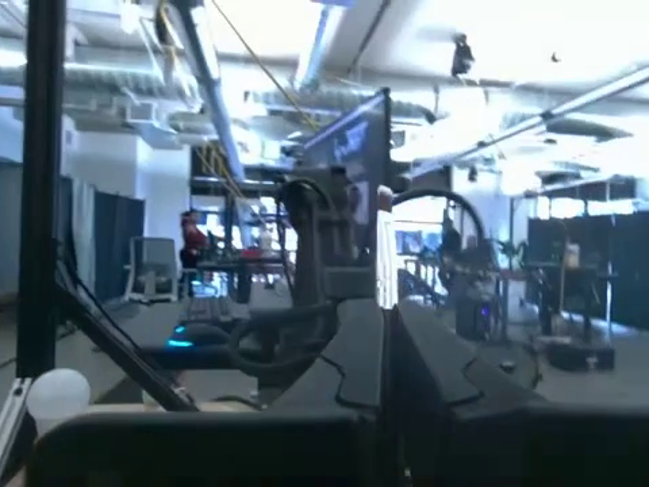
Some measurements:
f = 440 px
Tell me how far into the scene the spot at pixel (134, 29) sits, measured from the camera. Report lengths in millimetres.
Depth: 3657 mm.

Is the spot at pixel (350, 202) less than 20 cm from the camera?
No

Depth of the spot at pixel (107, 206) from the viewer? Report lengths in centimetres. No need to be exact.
It's about 477 cm away.

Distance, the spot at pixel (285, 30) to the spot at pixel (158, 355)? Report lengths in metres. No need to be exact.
Approximately 3.63 m.

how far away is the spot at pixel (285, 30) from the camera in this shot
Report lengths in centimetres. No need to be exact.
Its depth is about 388 cm.

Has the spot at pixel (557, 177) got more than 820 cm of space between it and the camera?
No

